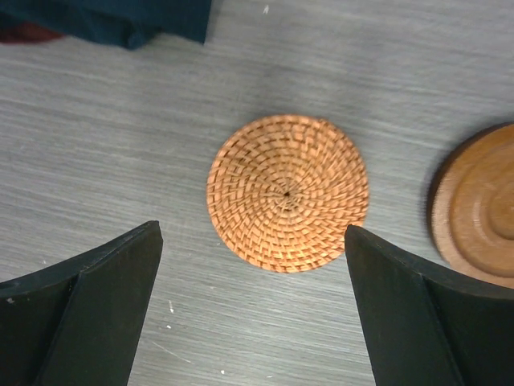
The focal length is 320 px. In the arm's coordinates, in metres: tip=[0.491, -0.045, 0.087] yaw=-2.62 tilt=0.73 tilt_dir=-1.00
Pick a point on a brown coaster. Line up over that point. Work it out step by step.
Brown coaster: pixel (287, 181)
Going straight down, the gripper lands at: (256, 206)
Offset right in the image ≈ 0.020 m
Offset up in the image ≈ 0.016 m
Image right, in the arm's axes = (cos(yaw), sin(yaw)) = (cos(-2.62), sin(-2.62)) = (-0.867, -0.498)
Image up, in the arm's axes = (-sin(yaw), cos(yaw)) = (0.498, -0.867)
Move = offset right * image right + offset up * image up = 0.020 * (-0.867, -0.498) + 0.016 * (0.498, -0.867) = (-0.009, -0.024) m
Target = tip + move = (0.491, -0.045) + (-0.009, -0.024) = (0.482, -0.069) m
Length of the move = sqrt((-0.009)^2 + (-0.024)^2) = 0.026 m
Lined up already (within 0.02 m)? 0.026 >= 0.02, so no
